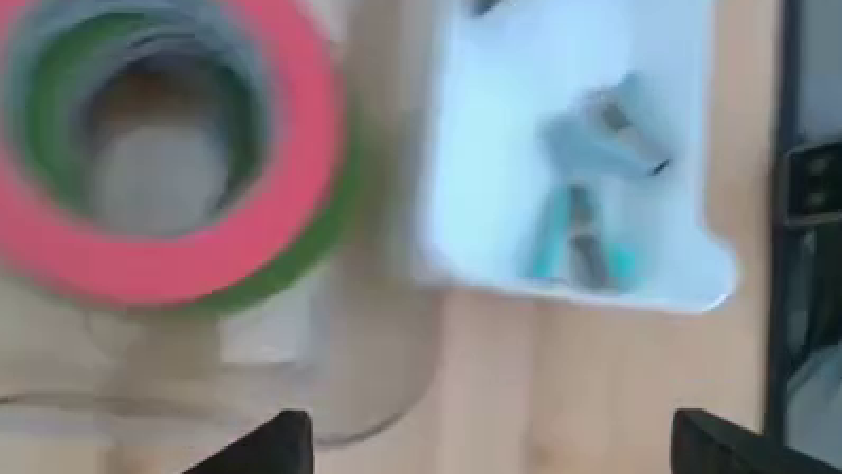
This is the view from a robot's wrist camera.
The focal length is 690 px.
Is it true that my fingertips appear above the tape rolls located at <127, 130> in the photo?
No.

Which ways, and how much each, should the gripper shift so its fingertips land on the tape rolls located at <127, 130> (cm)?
Left 13.0 cm, up 3.7 cm, forward 17.5 cm.

